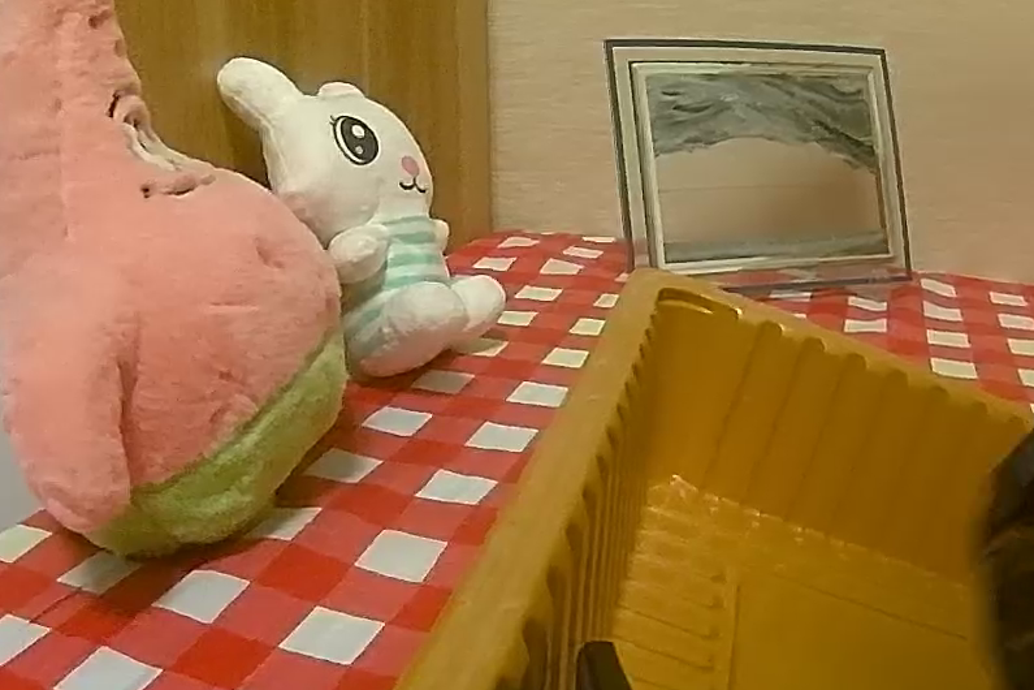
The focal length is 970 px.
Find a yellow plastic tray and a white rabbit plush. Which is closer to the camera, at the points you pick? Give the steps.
Yellow plastic tray: pixel (749, 496), depth ≈ 34.0 cm
White rabbit plush: pixel (345, 162), depth ≈ 47.9 cm
Compare the depths: 34.0 < 47.9
Answer: yellow plastic tray
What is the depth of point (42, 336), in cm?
28.8
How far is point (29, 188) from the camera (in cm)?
32.0
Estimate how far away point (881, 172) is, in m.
0.66
